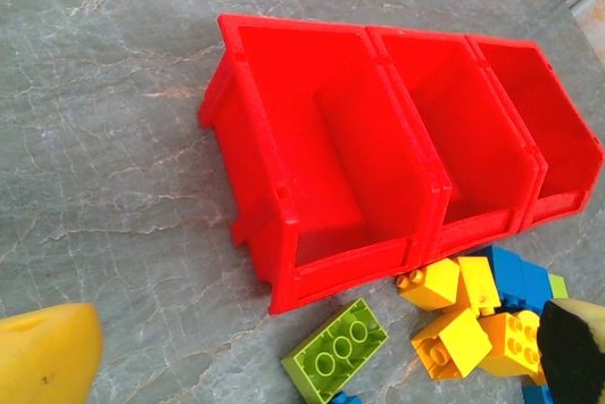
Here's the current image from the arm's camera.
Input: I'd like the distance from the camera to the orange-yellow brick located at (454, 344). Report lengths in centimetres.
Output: 30
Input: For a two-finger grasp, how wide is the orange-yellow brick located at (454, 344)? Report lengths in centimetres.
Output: 5
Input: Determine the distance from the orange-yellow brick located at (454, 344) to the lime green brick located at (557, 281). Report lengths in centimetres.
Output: 14
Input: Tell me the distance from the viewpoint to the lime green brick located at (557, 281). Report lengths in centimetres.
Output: 38
